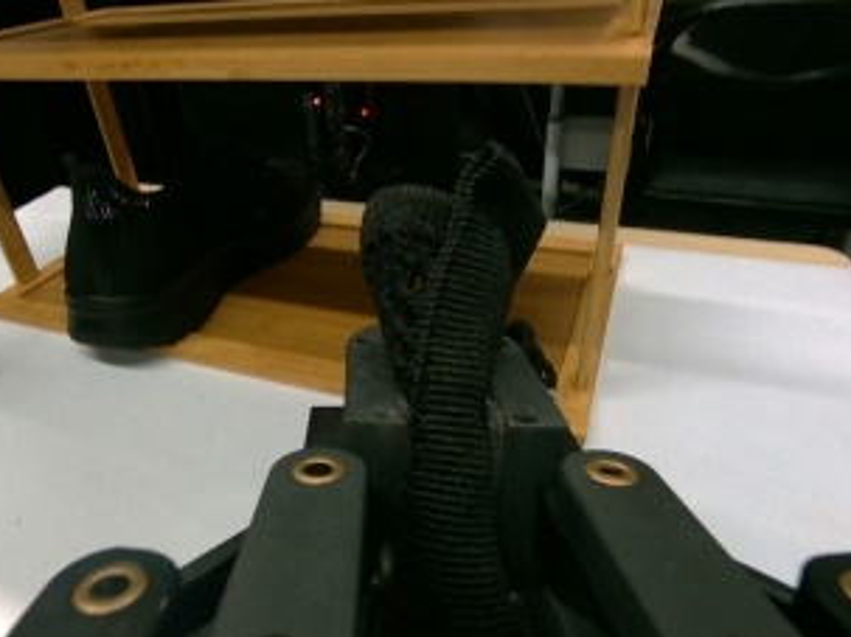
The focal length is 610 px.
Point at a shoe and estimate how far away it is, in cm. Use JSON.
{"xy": [164, 245], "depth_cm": 40.1}
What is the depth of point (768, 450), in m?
0.309
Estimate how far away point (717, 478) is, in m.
0.296
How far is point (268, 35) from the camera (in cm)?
32.3
